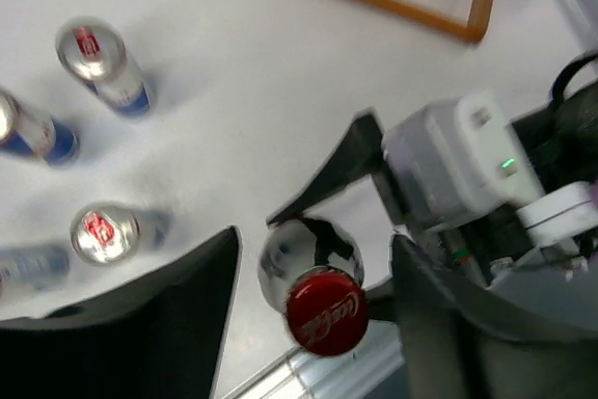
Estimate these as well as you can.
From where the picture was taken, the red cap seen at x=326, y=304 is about 15.0 centimetres away.
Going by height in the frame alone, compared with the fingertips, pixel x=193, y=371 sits lower.
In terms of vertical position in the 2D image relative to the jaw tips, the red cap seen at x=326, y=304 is further down.
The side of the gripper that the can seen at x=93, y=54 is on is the left.
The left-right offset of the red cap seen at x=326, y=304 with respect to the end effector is 0.5 centimetres to the right.
